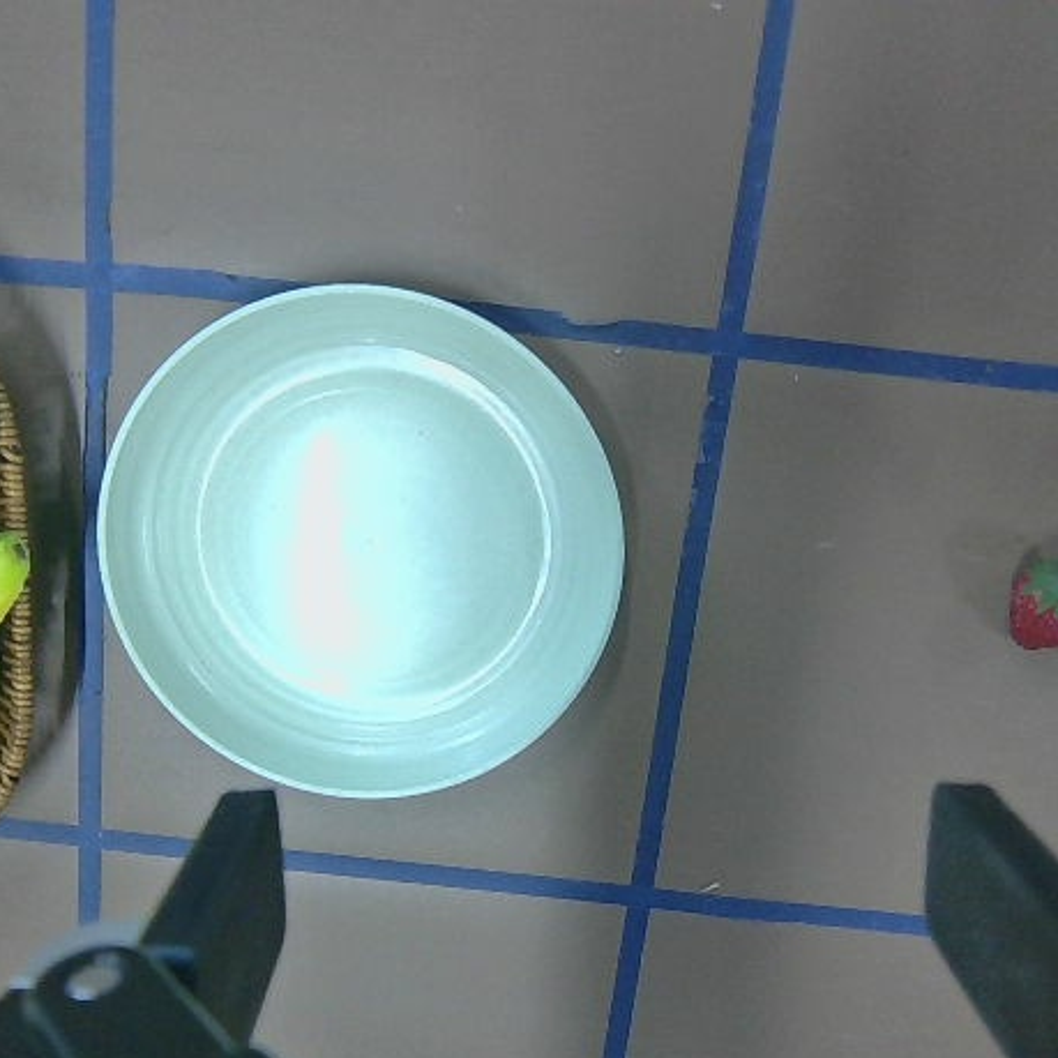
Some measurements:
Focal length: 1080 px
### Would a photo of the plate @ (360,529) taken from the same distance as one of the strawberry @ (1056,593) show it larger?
Yes.

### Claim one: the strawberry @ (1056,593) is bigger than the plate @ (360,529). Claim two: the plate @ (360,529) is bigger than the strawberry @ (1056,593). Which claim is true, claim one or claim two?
Claim two.

